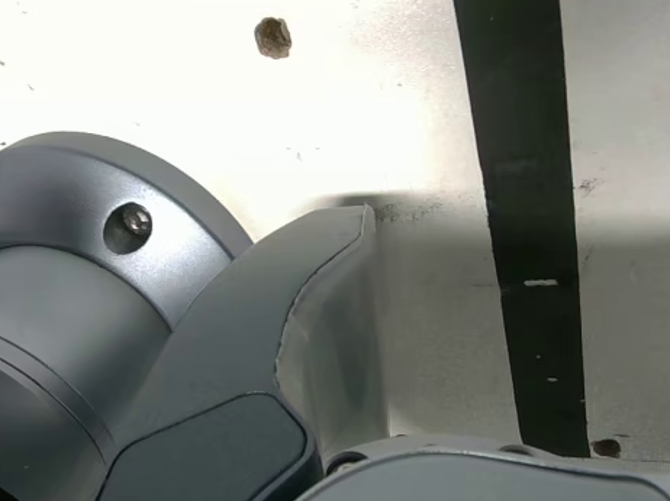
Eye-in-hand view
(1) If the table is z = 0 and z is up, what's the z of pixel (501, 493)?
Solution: 0.088 metres
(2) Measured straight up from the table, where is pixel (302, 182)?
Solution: 0.000 metres
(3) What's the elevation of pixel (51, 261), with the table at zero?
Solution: 0.028 metres
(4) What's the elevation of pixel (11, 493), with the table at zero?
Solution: 0.078 metres
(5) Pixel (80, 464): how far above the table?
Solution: 0.064 metres
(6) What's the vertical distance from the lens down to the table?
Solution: 0.123 metres
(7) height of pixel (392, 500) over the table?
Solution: 0.090 metres
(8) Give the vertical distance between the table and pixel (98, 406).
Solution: 0.053 metres
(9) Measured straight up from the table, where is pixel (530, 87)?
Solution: 0.000 metres
